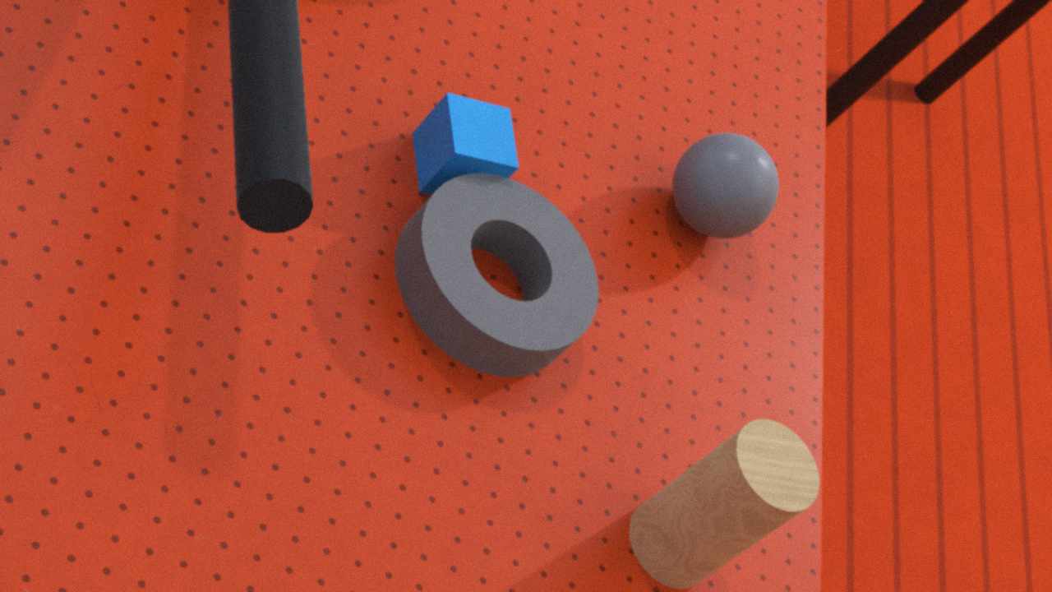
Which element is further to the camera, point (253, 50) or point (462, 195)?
point (462, 195)

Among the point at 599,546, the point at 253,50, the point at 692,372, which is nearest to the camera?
the point at 253,50

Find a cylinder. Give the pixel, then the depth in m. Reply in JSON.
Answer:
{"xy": [724, 504], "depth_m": 0.656}

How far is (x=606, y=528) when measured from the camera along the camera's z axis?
2.261 feet

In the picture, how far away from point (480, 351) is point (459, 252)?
0.034 m

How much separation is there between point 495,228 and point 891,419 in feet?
4.580

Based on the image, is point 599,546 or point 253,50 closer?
point 253,50

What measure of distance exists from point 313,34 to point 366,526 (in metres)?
0.191

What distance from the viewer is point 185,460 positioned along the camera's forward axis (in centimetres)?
61.5

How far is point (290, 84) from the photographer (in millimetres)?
621

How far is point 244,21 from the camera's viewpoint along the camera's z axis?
0.639m

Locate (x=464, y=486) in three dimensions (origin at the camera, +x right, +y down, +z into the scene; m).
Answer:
(-0.020, 0.061, 0.666)

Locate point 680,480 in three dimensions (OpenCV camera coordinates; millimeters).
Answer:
(50, 60, 677)

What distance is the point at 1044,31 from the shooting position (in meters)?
2.573

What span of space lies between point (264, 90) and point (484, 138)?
0.119 m

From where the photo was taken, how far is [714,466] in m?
0.659

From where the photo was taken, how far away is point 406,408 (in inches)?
26.38

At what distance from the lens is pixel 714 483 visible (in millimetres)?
657
